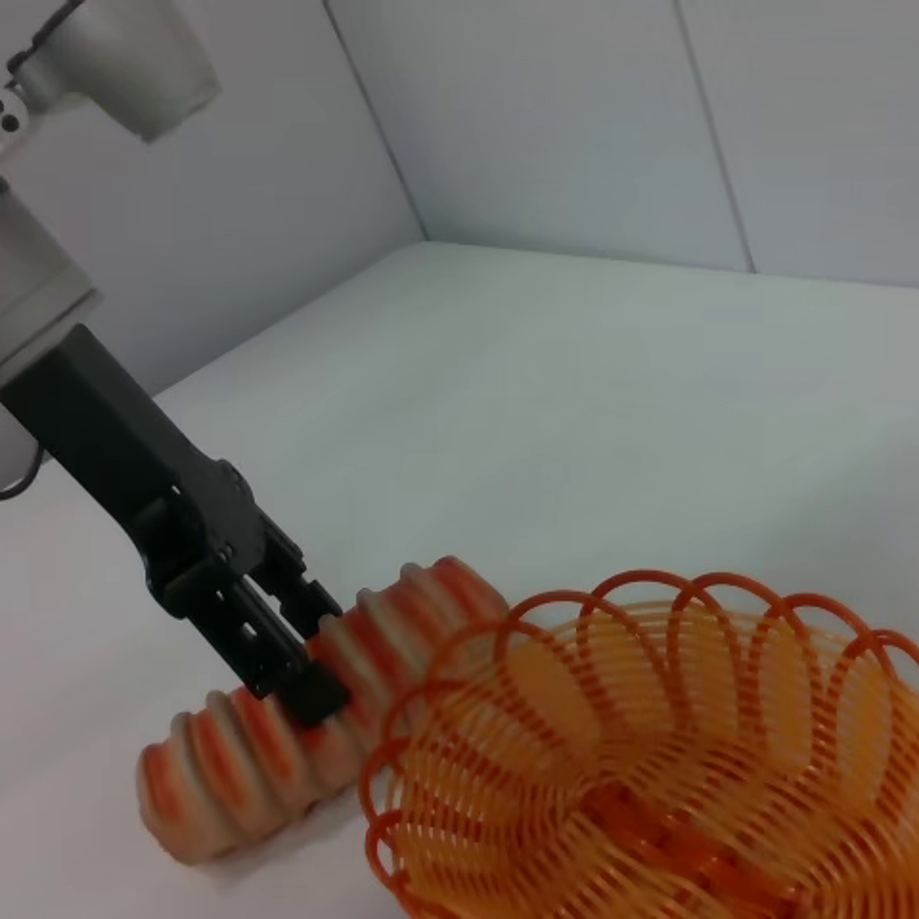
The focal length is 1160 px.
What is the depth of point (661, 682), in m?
0.384
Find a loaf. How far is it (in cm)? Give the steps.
Pixel: (223, 774)
Edges: (148, 829), (498, 596)
Size in the image = sqrt((498 - 148)**2 + (829 - 596)**2) = 420 px
Physical size ~ 15.4 cm
Distance = focal length * physical size / size in the image = 1160 * 15.4 / 420 = 42.5 cm
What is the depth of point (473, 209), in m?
0.988
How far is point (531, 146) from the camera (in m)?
0.851
